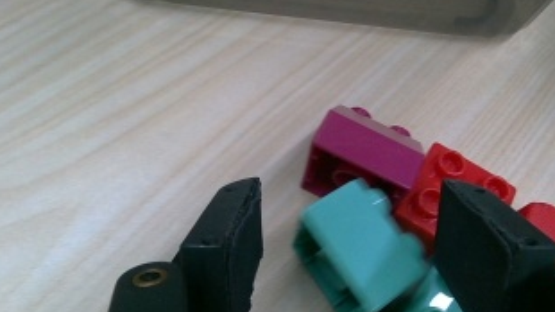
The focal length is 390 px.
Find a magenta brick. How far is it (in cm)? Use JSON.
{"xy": [367, 149], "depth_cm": 11.3}
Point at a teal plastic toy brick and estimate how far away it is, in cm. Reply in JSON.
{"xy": [360, 257], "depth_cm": 9.4}
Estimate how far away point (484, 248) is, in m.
0.073
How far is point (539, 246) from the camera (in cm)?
6.5
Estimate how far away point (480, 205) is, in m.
0.079
